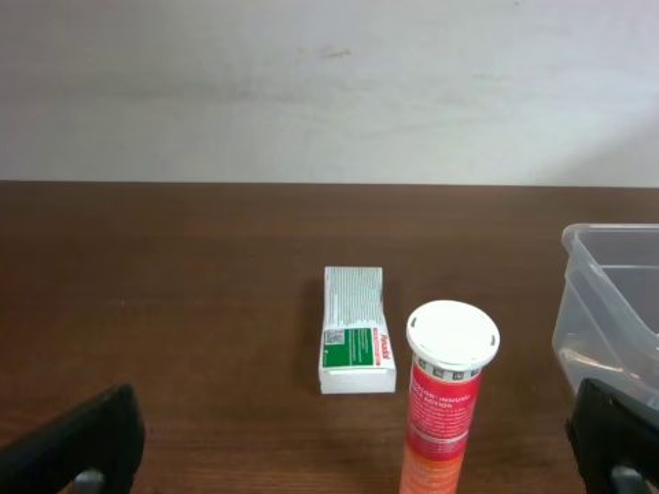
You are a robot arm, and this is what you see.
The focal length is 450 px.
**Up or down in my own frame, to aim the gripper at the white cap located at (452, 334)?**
down

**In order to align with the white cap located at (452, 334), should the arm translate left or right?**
right

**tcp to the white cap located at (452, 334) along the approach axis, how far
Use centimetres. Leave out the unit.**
6.1

